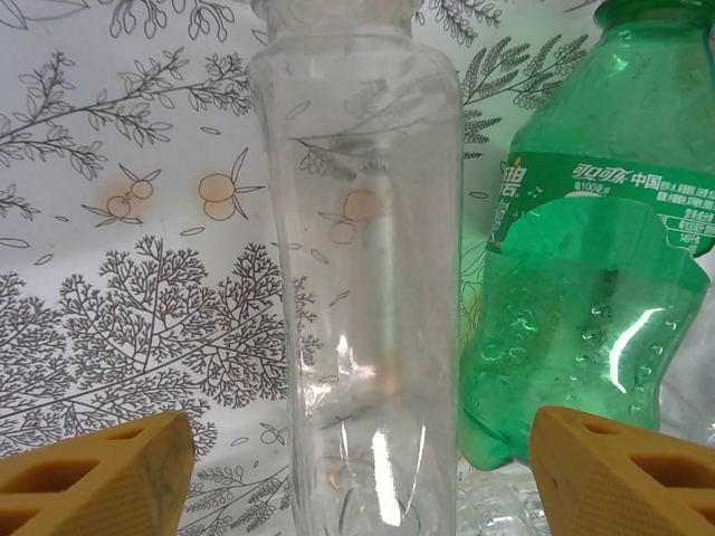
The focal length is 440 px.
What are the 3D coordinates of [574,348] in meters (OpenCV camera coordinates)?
(0.061, 0.022, 0.120)

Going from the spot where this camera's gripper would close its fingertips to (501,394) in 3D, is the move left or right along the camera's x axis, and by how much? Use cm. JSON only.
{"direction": "right", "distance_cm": 4.3}

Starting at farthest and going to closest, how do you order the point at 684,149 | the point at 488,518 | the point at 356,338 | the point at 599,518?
the point at 488,518 > the point at 356,338 > the point at 684,149 > the point at 599,518

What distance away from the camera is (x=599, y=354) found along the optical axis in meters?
0.12

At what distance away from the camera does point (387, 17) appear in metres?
0.14

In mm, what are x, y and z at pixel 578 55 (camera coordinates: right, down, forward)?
(79, -75, 152)

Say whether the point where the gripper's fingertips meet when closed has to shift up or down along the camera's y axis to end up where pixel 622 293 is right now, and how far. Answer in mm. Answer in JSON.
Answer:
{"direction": "up", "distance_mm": 28}

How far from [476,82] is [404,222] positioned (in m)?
0.05

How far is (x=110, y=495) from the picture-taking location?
65 mm

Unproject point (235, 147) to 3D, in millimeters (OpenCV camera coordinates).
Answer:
(-37, -38, 139)

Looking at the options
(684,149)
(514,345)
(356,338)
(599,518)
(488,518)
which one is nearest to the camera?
(599,518)

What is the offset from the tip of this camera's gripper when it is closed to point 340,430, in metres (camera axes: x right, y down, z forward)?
(-0.007, 0.028, 0.077)

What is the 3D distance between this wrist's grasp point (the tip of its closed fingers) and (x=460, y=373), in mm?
66

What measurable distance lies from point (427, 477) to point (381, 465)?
0.02m

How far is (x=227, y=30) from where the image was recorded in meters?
0.13

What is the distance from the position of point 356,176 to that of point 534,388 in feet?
0.28

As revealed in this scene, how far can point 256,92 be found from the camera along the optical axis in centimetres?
13.6

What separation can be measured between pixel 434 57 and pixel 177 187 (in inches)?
3.67

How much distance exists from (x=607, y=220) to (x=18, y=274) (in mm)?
171

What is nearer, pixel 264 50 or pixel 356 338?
pixel 264 50

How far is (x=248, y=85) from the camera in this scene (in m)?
0.14

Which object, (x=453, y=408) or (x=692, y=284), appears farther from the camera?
(x=453, y=408)

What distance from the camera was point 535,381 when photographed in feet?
0.41

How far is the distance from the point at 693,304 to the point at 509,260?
0.05 m

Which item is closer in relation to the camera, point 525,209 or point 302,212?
point 525,209

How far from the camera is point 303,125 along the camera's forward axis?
0.14 m

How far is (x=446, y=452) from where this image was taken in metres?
0.18
